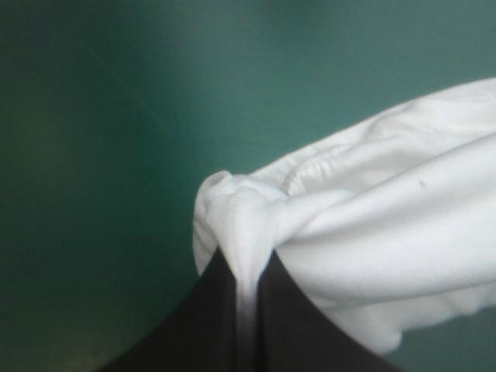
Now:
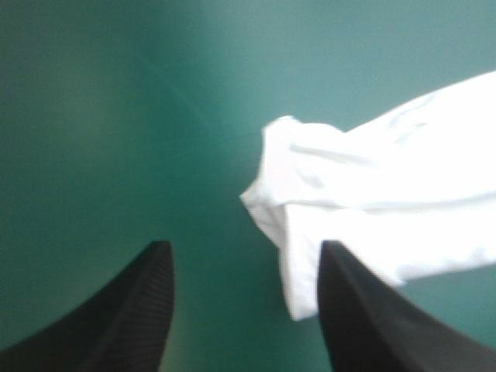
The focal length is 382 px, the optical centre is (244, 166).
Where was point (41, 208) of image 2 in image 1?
out of view
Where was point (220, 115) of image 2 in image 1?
[178, 115]
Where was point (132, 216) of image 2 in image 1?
[64, 229]
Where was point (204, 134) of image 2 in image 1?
[158, 136]
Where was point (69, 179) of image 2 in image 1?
out of view
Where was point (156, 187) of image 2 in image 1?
[97, 195]
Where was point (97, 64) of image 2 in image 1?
[40, 56]
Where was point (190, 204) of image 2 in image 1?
[135, 216]
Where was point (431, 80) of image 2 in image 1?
[407, 88]
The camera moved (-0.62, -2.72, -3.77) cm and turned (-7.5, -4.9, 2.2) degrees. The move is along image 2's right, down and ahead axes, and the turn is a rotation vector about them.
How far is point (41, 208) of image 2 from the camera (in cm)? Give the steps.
In image 1: out of view, so can't triangulate
Depth ≈ 30.2 cm
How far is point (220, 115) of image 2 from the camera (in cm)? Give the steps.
In image 1: (178, 115)
Lens distortion: small
Without the rotation = (178, 115) rotated by (7.5, 4.9, -2.2) degrees = (207, 66)
Parallax in y = 66 - 115 = -49 px
Pixels from centre = 66 - 166 = -100 px
Depth = (focal length × move down - pixels from centre × move ahead) / parallax = (382 × (-2.72) - (-100) × (-3.77)) / (-49) = (-1039.04 - 377) / (-49) = -1416.04 / (-49) = 28.9 cm
